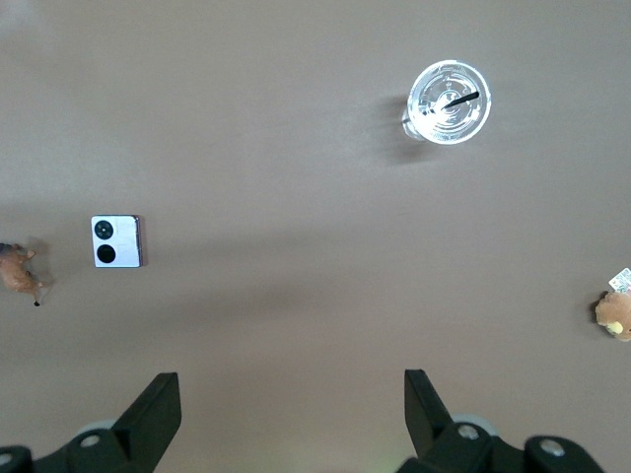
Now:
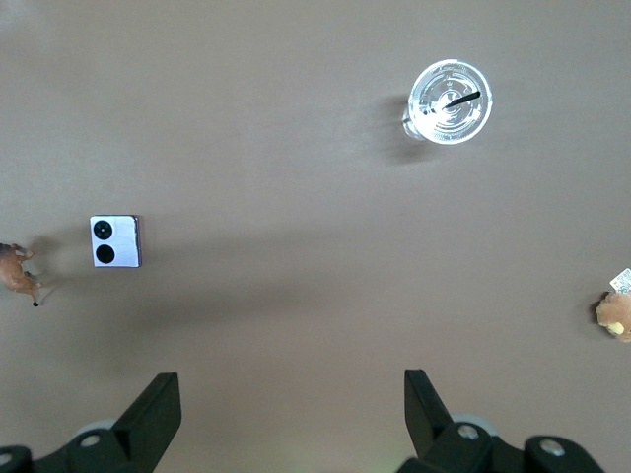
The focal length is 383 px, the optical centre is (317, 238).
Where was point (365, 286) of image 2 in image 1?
[365, 285]
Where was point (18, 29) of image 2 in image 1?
[20, 30]
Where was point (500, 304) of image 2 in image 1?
[499, 304]
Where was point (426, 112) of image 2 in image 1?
[425, 113]
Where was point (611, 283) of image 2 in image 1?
[610, 282]
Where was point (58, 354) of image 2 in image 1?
[59, 353]
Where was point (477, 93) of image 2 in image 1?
[476, 93]
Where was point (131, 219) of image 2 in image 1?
[132, 219]
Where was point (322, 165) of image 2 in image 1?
[322, 165]
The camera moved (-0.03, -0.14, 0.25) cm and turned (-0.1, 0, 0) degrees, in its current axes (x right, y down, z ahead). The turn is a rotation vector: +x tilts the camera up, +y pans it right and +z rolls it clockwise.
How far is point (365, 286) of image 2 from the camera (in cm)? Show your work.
Match in image 1: (365, 285)
Lens distortion: small
Corrected for the turn = (365, 285) rotated by (0.1, 0, 0) degrees = (365, 284)
Shift in y = 284 - 286 = -2 px, too small to triangulate
Depth ≈ 63.2 cm
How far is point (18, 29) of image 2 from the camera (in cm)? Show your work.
Match in image 1: (20, 30)
Lens distortion: small
Corrected for the turn = (20, 30) rotated by (0.1, 0, 0) degrees = (20, 29)
Shift in x = 20 - 18 = 2 px, too small to triangulate
Depth ≈ 58.9 cm
